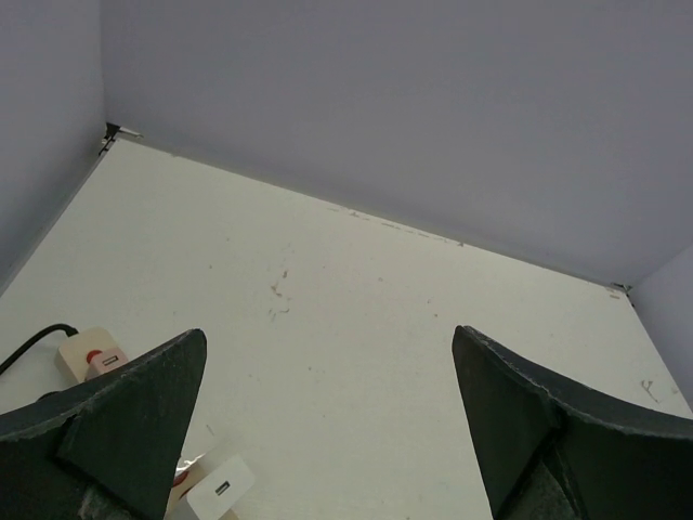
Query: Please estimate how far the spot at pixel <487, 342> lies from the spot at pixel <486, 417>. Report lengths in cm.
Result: The distance from the spot at pixel <487, 342> to the spot at pixel <486, 417> is 2.1cm.
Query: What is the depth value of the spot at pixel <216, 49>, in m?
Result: In camera coordinates, the spot at pixel <216, 49> has a depth of 0.629m.
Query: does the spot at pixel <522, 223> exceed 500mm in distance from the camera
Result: Yes
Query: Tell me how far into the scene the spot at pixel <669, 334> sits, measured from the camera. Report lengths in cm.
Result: In camera coordinates, the spot at pixel <669, 334> has a depth of 91.3cm.
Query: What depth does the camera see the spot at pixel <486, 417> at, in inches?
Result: The range from the camera to the spot at pixel <486, 417> is 4.6in.
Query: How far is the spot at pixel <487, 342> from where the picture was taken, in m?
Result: The camera is separated from the spot at pixel <487, 342> by 0.123m.
